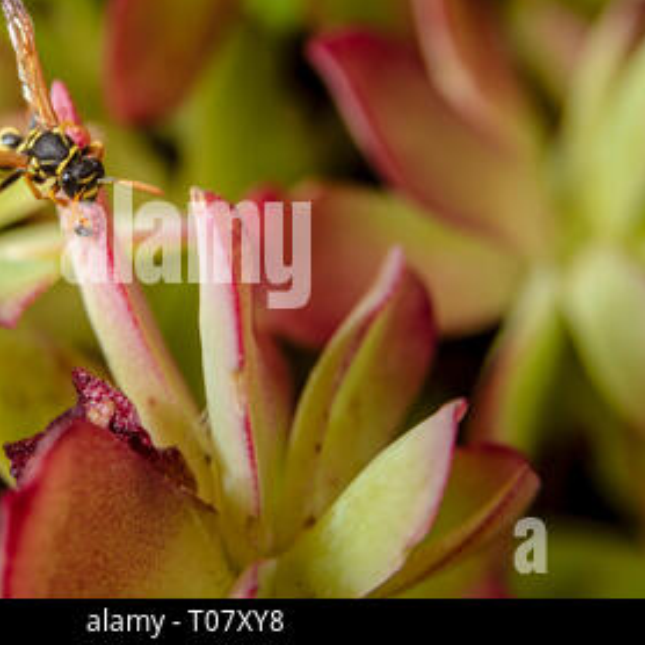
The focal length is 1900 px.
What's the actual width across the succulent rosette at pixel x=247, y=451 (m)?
Around 0.043 meters.
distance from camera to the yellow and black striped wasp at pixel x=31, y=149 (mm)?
Around 166 millimeters.
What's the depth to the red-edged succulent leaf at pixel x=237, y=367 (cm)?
Around 15.5 centimeters.
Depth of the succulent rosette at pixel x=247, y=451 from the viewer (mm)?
Around 156 millimeters.
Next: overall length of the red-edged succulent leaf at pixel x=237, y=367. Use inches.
Around 1.1 inches.
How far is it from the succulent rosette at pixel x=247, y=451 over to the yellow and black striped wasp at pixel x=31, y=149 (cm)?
Around 3.3 centimeters.
